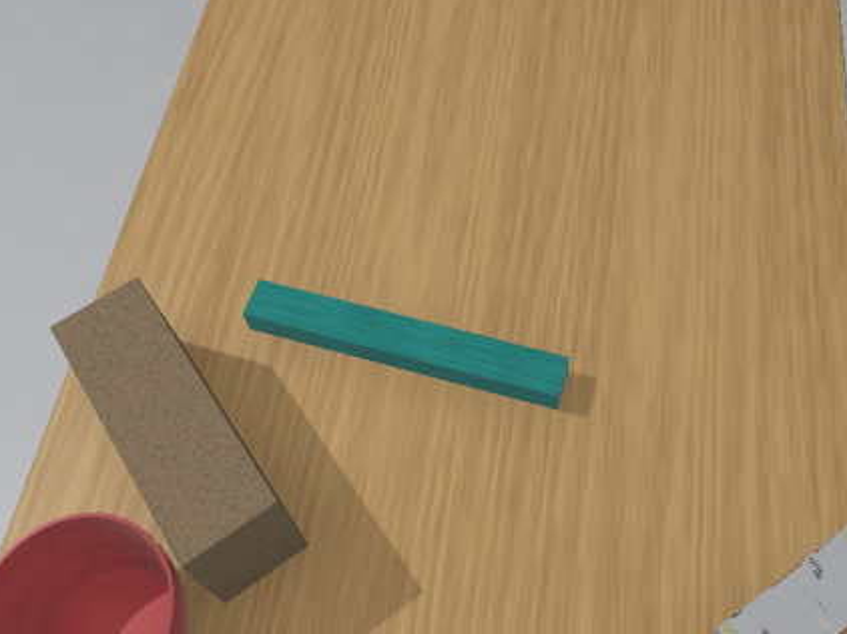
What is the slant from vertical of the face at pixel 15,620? 11°
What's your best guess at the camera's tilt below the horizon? 62°
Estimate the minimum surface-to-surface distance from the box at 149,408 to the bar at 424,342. 0.044 meters
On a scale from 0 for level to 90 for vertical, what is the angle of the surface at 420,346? 0°
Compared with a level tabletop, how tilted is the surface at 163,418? 0°
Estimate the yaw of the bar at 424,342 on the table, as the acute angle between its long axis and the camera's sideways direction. 18°
